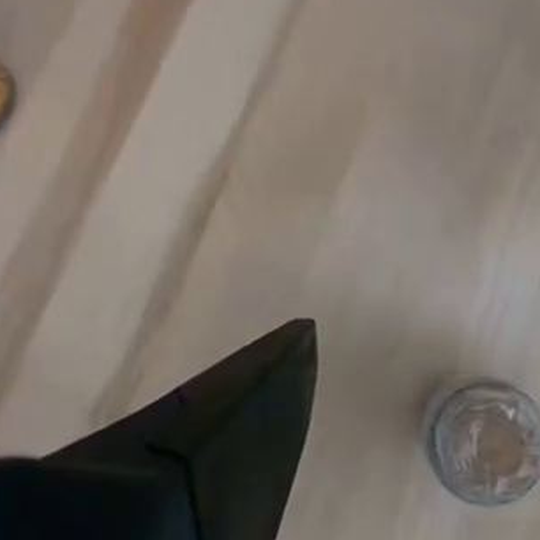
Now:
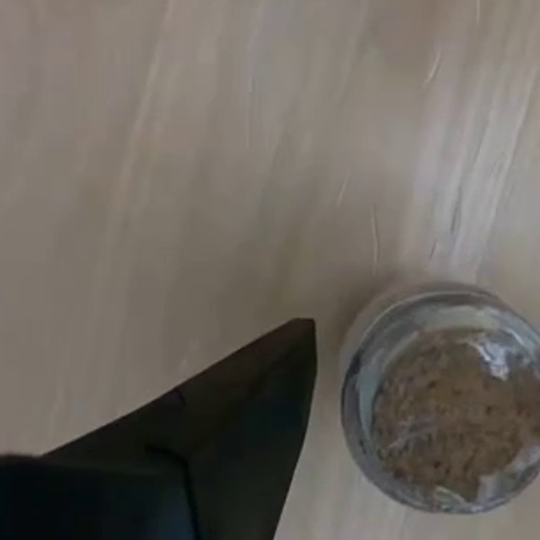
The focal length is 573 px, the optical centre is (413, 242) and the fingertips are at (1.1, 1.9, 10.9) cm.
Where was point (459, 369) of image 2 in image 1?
[491, 421]
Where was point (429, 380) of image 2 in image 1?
[475, 426]
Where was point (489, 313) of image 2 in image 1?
[510, 393]
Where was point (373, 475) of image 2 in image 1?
[443, 479]
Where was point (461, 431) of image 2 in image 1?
[490, 454]
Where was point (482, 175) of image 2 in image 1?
[512, 312]
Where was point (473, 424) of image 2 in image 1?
[497, 450]
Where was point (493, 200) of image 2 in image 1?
[520, 328]
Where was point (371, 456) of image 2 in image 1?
[443, 469]
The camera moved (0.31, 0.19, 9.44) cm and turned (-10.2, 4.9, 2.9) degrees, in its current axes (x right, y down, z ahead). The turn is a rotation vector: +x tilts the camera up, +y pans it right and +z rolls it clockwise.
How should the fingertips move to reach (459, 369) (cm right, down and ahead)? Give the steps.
Match in image 1: (491, 421)
Lens distortion: small
Without the rotation = (491, 421) rotated by (10.2, -4.9, -2.9) degrees = (445, 310)
Parallax in y = 310 - 369 = -59 px
Pixels from centre = 310 - 242 = 68 px
Depth = (focal length * move down - pixels from centre * move ahead) / parallax = (573 * 0.19 - 68 * 9.44) / (-59) = (108.87 - 641.92) / (-59) = -533.05 / (-59) = 9.0 cm
Right of the camera = (x - centre x) * depth / focal length = (459 - 413) * 9.0 / 573 = 0.7 cm
Down from the camera = (y - centre y) * depth / focal length = (369 - 242) * 9.0 / 573 = 2.0 cm
Offset = (right, down, depth) - fingertips = (0.7, 2.0, 9.0) - (1.1, 1.9, 10.9) = (-0.4, 0.1, -1.9) cm
Would the fingertips close on that exact spot? yes
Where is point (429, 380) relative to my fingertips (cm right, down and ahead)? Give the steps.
Match in image 1: (475, 426)
Lens distortion: small
Without the rotation = (475, 426) rotated by (10.2, -4.9, -2.9) degrees = (430, 316)
Parallax in y = 316 - 380 = -64 px
Pixels from centre = 316 - 242 = 74 px
Depth = (focal length * move down - pixels from centre * move ahead) / parallax = (573 * 0.19 - 74 * 9.44) / (-64) = (108.87 - 698.56) / (-64) = -589.69 / (-64) = 9.2 cm
Right of the camera = (x - centre x) * depth / focal length = (429 - 413) * 9.2 / 573 = 0.3 cm
Down from the camera = (y - centre y) * depth / focal length = (380 - 242) * 9.2 / 573 = 2.2 cm
Offset = (right, down, depth) - fingertips = (0.3, 2.2, 9.2) - (1.1, 1.9, 10.9) = (-0.8, 0.3, -1.7) cm
Would the fingertips close on that exact spot? yes
